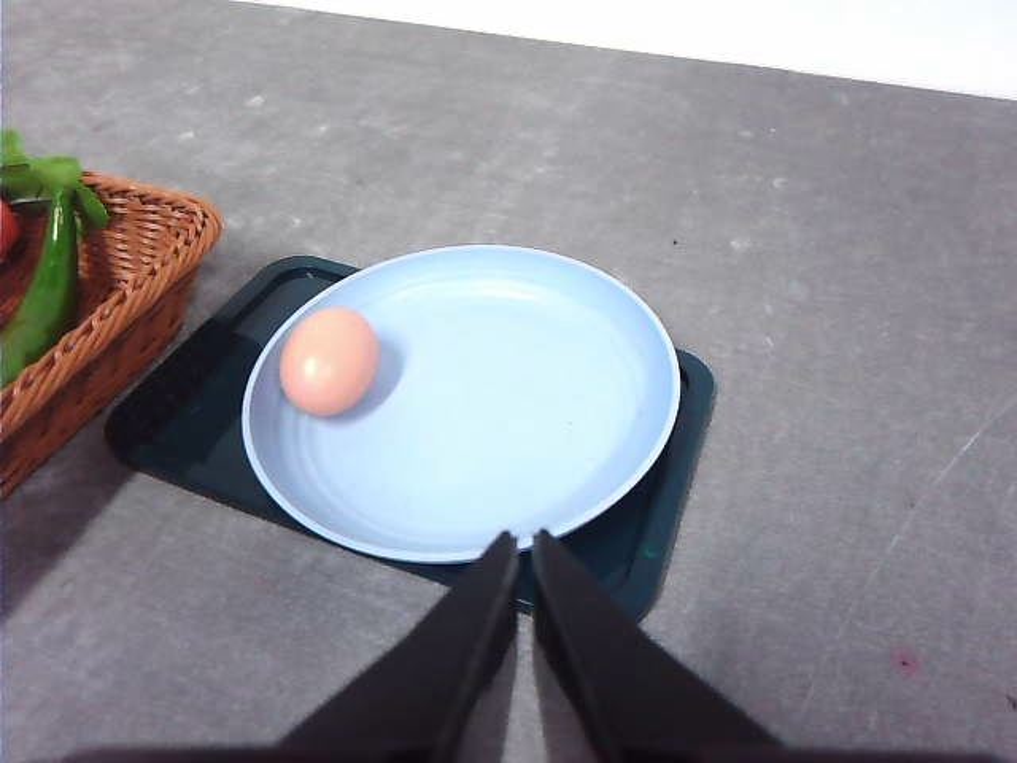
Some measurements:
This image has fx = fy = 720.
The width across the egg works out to 4.3 cm.
